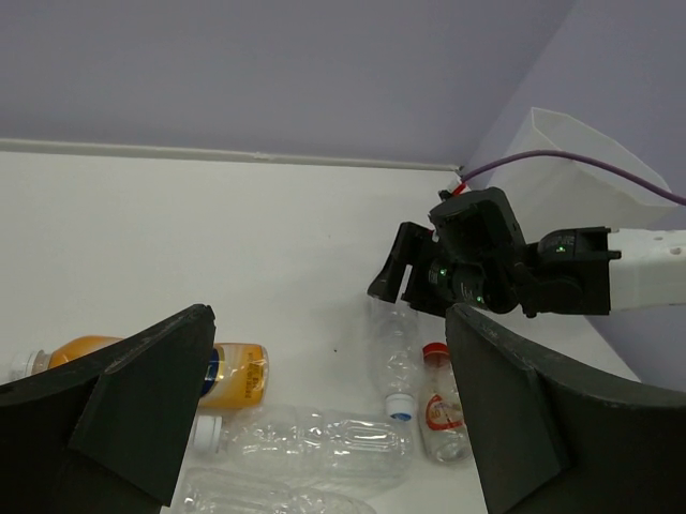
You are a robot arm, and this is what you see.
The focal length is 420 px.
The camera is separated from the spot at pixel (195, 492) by 36.7 centimetres.
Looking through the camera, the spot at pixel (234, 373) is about 40.2 centimetres away.
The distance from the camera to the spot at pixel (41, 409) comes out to 6.6 centimetres.
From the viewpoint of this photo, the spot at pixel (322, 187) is 78.3 centimetres away.
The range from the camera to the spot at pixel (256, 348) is 43.3 centimetres.
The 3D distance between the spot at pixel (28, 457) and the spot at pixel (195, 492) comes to 35.9 centimetres.
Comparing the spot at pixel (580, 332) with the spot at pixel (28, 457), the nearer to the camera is the spot at pixel (28, 457).
